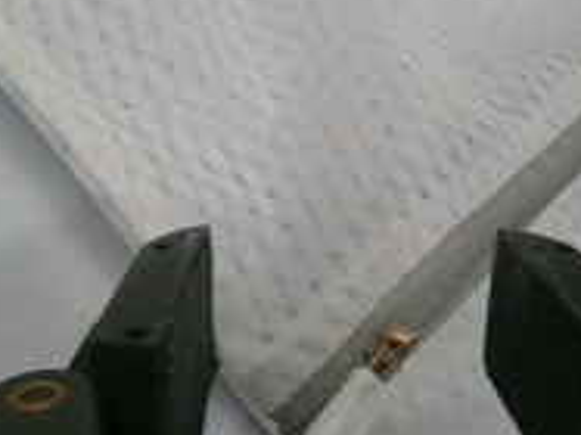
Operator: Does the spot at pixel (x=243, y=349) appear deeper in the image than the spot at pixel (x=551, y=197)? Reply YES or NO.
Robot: NO
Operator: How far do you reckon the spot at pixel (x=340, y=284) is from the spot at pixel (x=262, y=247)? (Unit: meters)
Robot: My estimate is 0.019 metres.
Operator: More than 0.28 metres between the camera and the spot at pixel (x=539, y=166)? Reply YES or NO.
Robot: NO
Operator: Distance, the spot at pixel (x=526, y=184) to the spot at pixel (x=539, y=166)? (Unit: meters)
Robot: 0.008 metres or so.
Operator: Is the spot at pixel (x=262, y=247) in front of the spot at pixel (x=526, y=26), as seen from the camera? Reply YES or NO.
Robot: YES
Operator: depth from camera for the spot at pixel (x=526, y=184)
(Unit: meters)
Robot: The depth is 0.181 metres.
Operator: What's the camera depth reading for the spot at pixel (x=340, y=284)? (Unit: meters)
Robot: Approximately 0.149 metres.
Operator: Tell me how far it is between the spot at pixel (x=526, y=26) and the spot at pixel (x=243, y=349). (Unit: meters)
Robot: Around 0.139 metres.
